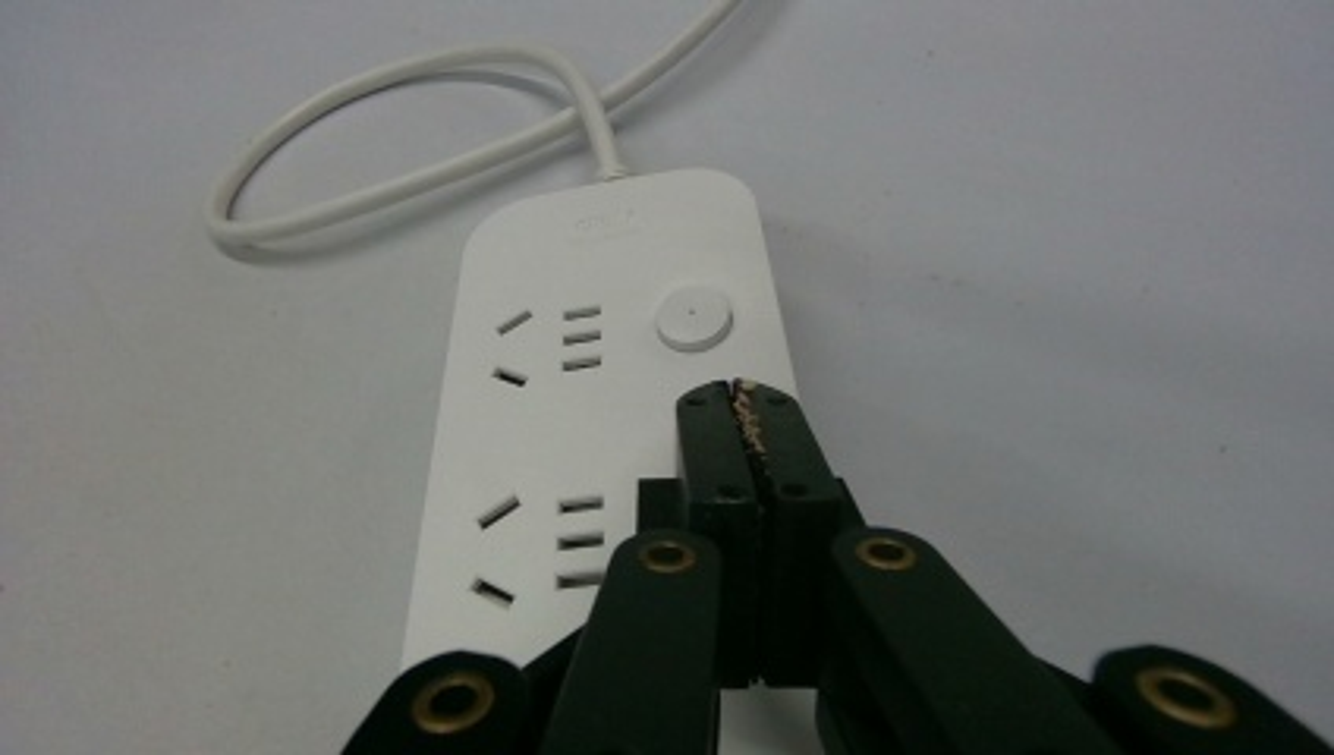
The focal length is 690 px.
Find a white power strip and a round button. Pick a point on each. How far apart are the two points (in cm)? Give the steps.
White power strip: at (618, 309), depth ≈ 13.6 cm
Round button: at (693, 313), depth ≈ 13.0 cm
Offset in the image plane ≈ 1.5 cm
Depth offset = 13.6 - 13.0 = 0.6 cm
Distance = sqrt(offset in the image plane^2 + depth offset^2) = sqrt(1.5^2 + 0.6^2) = 1.6 cm
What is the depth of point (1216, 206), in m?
0.16
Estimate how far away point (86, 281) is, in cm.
22.5
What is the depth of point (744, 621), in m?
0.07
